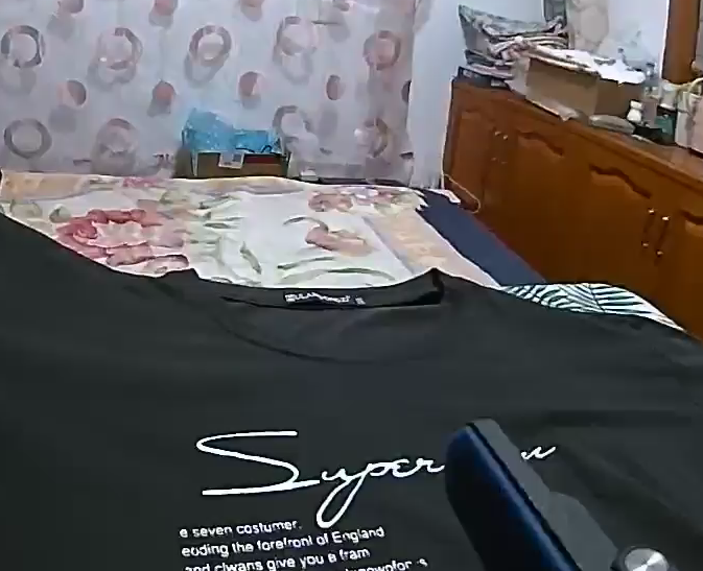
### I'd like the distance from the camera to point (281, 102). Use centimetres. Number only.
213.5

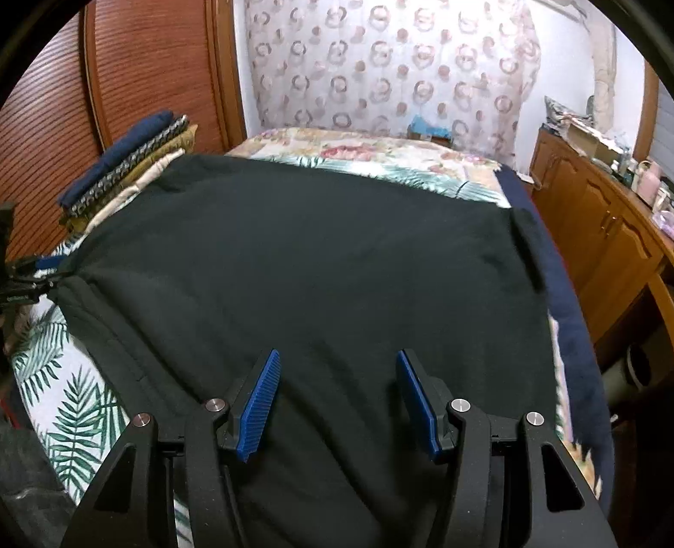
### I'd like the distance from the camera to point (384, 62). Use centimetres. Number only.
152.8

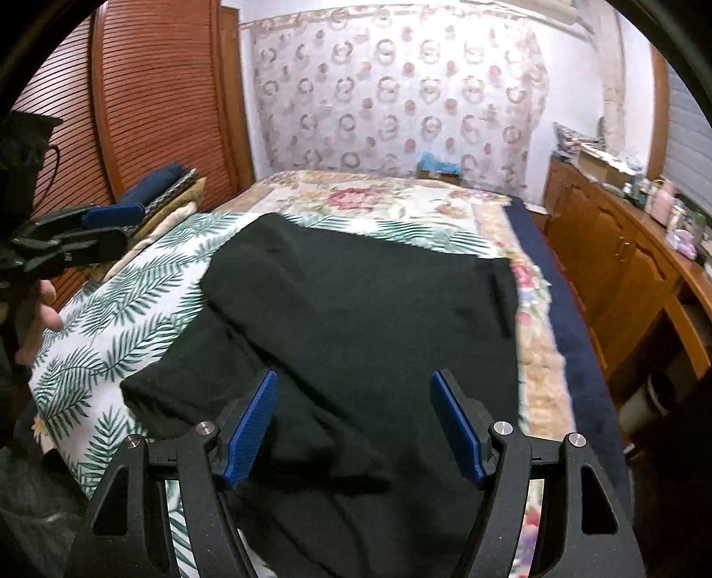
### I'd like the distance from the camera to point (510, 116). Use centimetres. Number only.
142.7

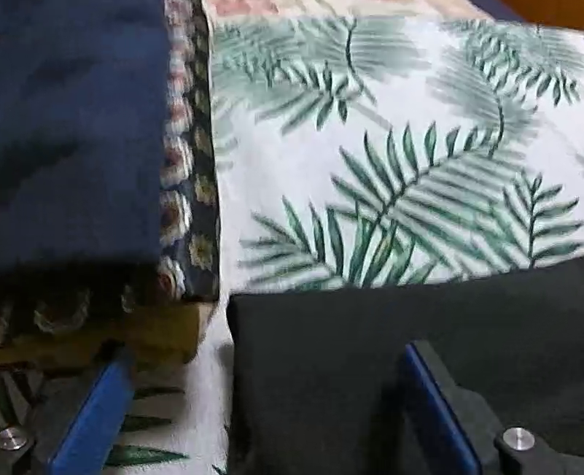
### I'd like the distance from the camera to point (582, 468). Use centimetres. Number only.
6.5

